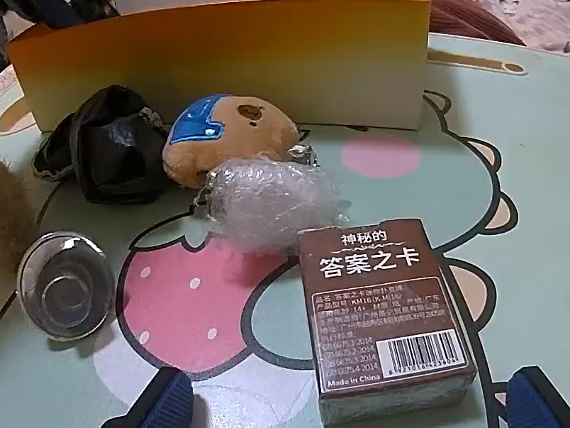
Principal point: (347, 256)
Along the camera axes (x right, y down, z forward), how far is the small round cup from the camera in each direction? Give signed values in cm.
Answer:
-9.4, 1.0, 12.6
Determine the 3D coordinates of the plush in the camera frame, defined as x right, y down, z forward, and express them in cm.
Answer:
-4.4, -4.5, 15.4
